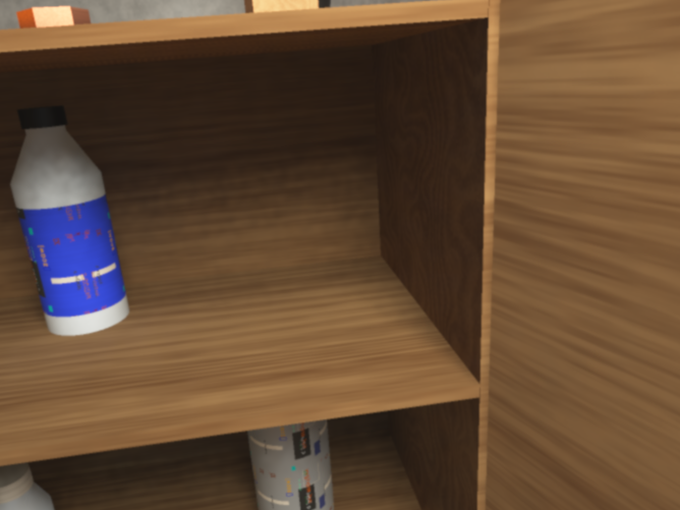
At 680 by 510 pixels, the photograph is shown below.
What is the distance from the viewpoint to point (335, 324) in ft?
1.300

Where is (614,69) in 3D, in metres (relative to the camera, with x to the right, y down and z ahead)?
(0.102, -0.069, 0.210)

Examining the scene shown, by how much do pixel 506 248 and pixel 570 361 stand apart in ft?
0.198

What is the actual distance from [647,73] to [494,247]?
108 mm

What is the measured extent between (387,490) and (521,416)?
0.259 meters

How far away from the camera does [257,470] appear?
44.7 centimetres

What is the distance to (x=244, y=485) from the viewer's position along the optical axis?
0.525 metres

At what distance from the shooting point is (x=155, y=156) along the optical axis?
0.472 meters

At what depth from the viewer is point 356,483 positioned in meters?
0.521

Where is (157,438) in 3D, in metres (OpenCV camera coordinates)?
(-0.097, 0.097, 0.289)

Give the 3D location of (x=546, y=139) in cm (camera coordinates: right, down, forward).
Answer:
(8.9, -5.0, 24.3)

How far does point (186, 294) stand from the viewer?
468 mm

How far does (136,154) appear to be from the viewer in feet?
1.539

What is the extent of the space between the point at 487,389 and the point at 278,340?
0.141 metres

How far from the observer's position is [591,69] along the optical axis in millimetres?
218

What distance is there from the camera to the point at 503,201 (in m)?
0.272
